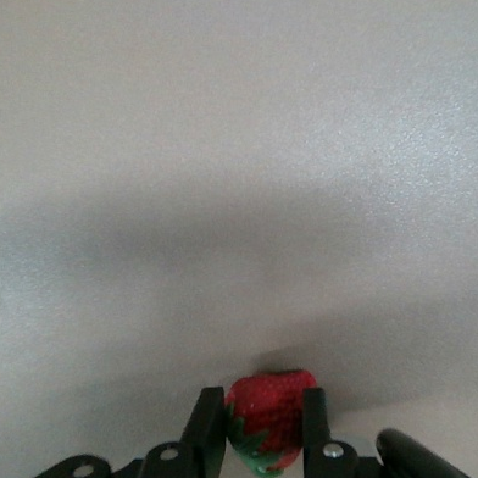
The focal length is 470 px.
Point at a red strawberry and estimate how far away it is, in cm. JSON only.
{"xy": [262, 401], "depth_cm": 14.7}
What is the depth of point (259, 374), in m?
0.161
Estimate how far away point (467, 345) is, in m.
0.172
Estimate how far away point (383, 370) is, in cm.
17.4
